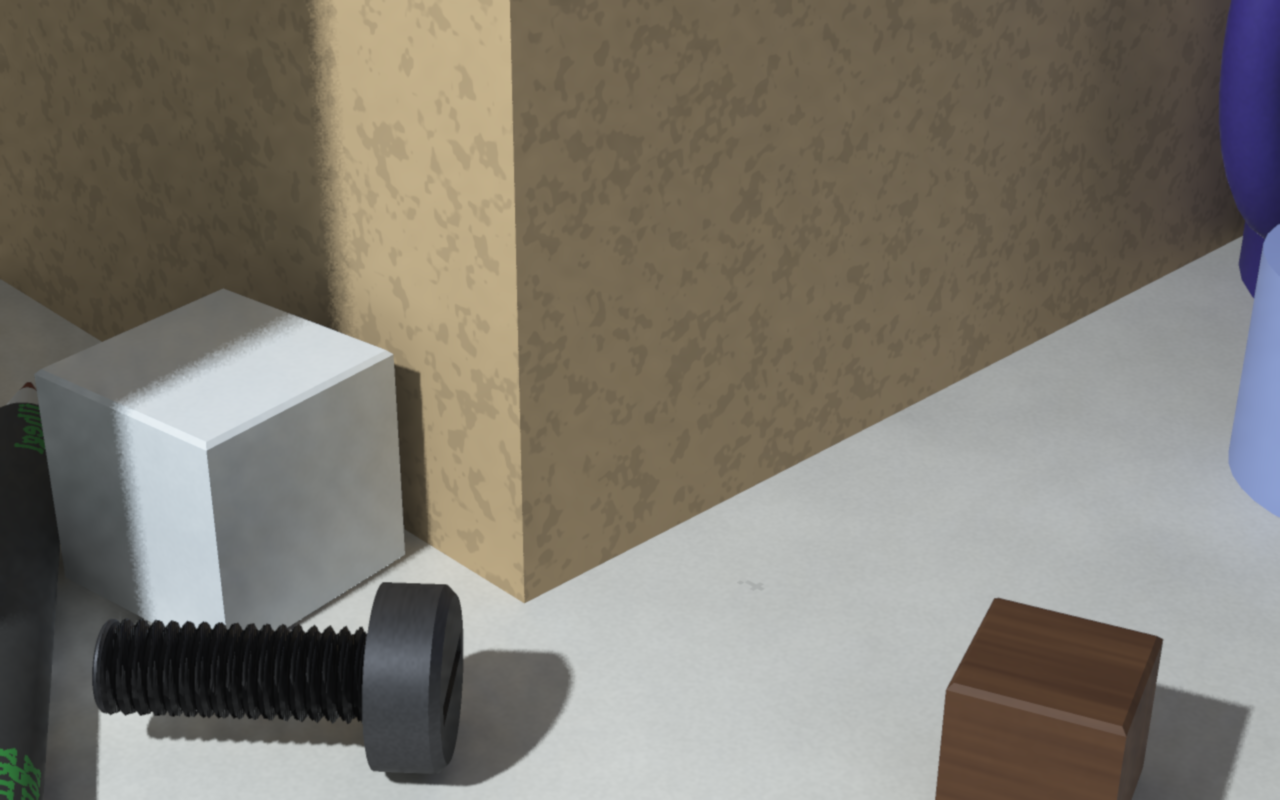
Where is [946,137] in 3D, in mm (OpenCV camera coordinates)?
(47, -41, 308)

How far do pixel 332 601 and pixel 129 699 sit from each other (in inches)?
1.65

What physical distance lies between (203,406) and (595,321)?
0.05 meters

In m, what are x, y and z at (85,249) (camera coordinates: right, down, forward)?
(-0.095, -0.026, 0.339)

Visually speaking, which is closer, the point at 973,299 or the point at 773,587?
the point at 773,587

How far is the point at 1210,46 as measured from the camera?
35.6 cm

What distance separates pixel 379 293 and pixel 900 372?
0.299 ft

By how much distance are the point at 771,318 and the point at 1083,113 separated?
0.08 meters

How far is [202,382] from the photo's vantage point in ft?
0.86

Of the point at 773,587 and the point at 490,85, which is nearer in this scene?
the point at 490,85

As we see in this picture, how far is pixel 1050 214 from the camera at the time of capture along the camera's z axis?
338 mm

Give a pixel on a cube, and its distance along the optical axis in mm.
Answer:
(1047,708), 222 mm

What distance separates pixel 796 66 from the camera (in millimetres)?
277

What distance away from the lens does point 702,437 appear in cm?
29.1

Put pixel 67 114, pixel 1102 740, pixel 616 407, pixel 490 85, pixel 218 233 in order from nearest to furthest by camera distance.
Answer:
pixel 1102 740
pixel 490 85
pixel 616 407
pixel 218 233
pixel 67 114

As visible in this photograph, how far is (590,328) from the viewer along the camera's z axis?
26.6cm

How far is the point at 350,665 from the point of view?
0.780 ft

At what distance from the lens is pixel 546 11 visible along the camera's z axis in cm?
24.0
